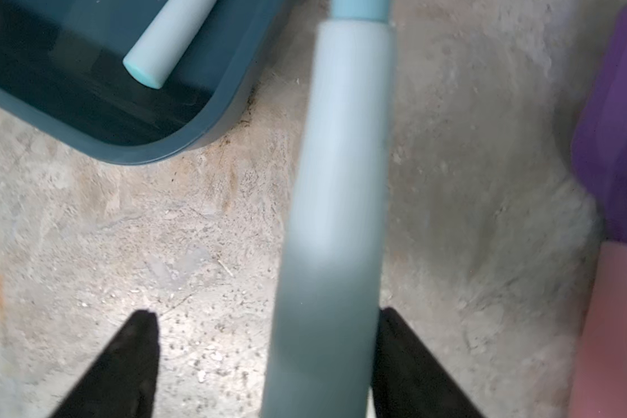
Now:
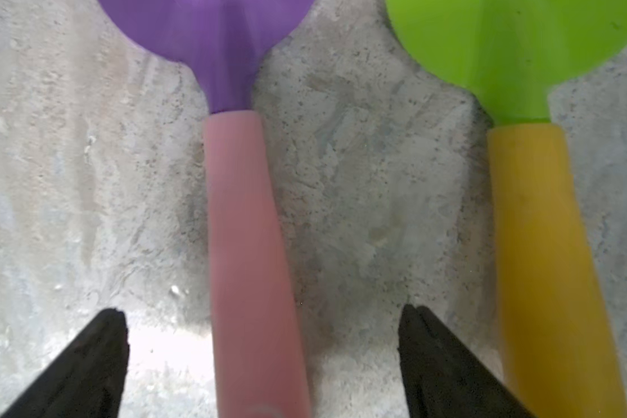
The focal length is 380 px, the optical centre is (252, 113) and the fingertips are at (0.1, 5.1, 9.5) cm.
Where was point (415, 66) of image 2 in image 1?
out of view
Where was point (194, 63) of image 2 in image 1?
[604, 202]
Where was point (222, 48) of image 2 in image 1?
out of view
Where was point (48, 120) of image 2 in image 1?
[477, 182]
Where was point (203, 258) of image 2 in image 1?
[554, 324]
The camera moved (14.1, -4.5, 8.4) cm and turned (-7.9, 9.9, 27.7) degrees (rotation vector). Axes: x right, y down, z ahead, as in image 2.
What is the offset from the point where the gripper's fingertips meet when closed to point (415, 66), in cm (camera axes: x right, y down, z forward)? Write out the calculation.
Match in image 1: out of view, so can't triangulate
Depth by eye ~ 11.3 cm
Right of the camera = (x - centre x) * depth / focal length = (415 - 252) * 11.3 / 380 = 4.8 cm
Down from the camera = (y - centre y) * depth / focal length = (66 - 113) * 11.3 / 380 = -1.4 cm
From the fingertips = (right, down, depth) - fingertips = (4.8, -1.4, 11.3) - (0.1, 5.1, 9.5) = (4.7, -6.5, 1.8) cm
Between the fingers? no
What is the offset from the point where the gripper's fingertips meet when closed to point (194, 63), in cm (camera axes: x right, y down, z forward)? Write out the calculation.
Match in image 1: (604, 202)
Lens distortion: small
Without the rotation = (604, 202) rotated by (7.9, -9.9, -27.7) degrees = (491, 5)
Shift in x = 491 - 194 = 297 px
Pixels from centre = 491 - 252 = 239 px
Depth = (focal length * move right - pixels from centre * move ahead) / shift = (380 * 14.1 - 239 * 8.4) / 297 = (5358 - 2007.6) / 297 = 3350.4 / 297 = 11.3 cm
Right of the camera = (x - centre x) * depth / focal length = (194 - 252) * 11.3 / 380 = -1.7 cm
Down from the camera = (y - centre y) * depth / focal length = (63 - 113) * 11.3 / 380 = -1.5 cm
From the fingertips = (right, down, depth) - fingertips = (-1.7, -1.5, 11.3) - (0.1, 5.1, 9.5) = (-1.8, -6.6, 1.8) cm
Between the fingers? no
